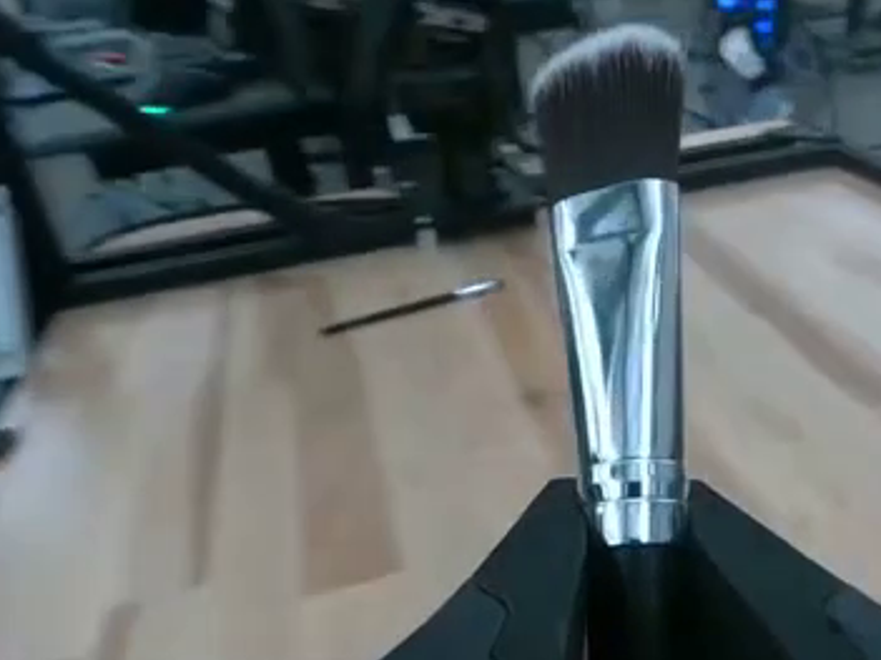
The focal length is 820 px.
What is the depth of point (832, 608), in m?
0.070
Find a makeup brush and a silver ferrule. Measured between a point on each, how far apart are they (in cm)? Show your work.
Makeup brush: pixel (606, 89), depth ~ 9.2 cm
Silver ferrule: pixel (616, 224), depth ~ 9.3 cm
Gap across the image ~ 1.5 cm
Depth gap = 9.3 - 9.2 = 0.1 cm
Straight-line distance = sqrt(gap across the image**2 + depth gap**2) = sqrt(1.5**2 + 0.1**2) = 1.5 cm
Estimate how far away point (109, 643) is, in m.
0.357
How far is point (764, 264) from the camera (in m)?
0.639
